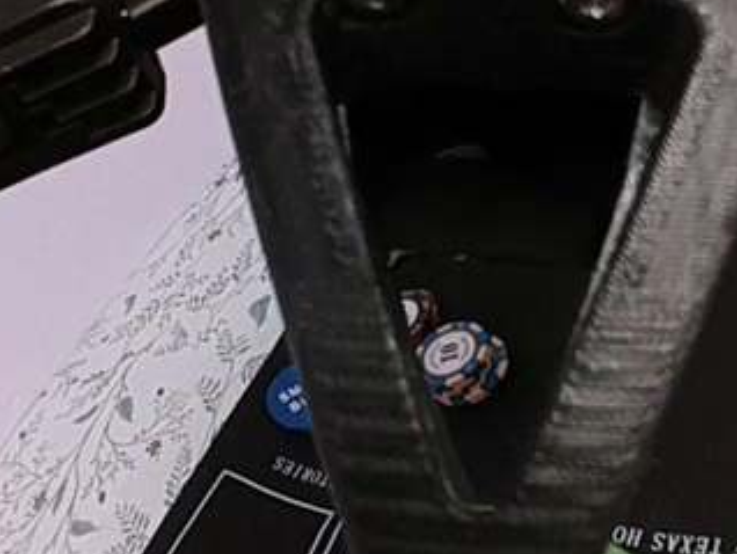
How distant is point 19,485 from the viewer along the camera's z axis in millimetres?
529

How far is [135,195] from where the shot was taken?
2.231 ft

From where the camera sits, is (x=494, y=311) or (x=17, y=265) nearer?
(x=494, y=311)

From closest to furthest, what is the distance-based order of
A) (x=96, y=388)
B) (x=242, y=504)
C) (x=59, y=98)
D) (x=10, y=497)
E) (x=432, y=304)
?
(x=59, y=98), (x=242, y=504), (x=432, y=304), (x=10, y=497), (x=96, y=388)

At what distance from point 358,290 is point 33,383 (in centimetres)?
61.1

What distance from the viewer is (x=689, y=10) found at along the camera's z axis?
2.51 inches

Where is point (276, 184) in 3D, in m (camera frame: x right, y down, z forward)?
(-0.008, -0.008, 0.070)

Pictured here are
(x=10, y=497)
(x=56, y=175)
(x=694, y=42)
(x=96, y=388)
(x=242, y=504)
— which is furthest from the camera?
(x=56, y=175)

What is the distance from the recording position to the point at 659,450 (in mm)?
300

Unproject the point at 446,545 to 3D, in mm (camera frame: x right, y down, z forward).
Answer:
(6, 23, 65)

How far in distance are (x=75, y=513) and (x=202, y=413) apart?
0.11 m

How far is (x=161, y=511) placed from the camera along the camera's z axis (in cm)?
43.5

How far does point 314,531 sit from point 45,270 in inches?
14.54

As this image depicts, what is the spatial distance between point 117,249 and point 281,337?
0.27 m

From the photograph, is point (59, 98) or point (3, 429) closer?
point (59, 98)

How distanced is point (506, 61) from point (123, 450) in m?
0.47

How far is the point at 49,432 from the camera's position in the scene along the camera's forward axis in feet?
1.84

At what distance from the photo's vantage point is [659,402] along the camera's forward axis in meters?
0.06

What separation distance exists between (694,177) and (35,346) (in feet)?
2.05

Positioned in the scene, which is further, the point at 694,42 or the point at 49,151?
the point at 49,151

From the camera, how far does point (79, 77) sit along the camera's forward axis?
0.385 feet

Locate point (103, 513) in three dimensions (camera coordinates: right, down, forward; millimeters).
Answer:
(-167, 145, 459)

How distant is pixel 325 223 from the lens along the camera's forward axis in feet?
0.23
